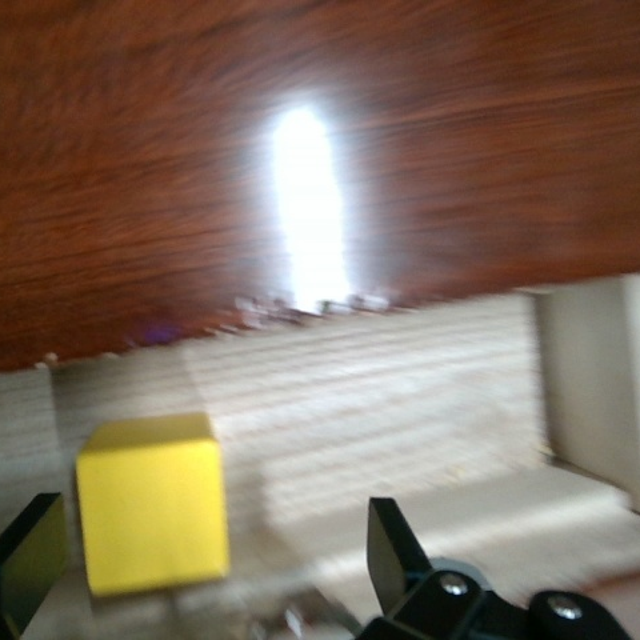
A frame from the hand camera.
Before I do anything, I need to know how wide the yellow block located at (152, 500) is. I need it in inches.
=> Around 1.9 in, I'd say.
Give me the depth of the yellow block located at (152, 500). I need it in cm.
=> It's 17.2 cm away.
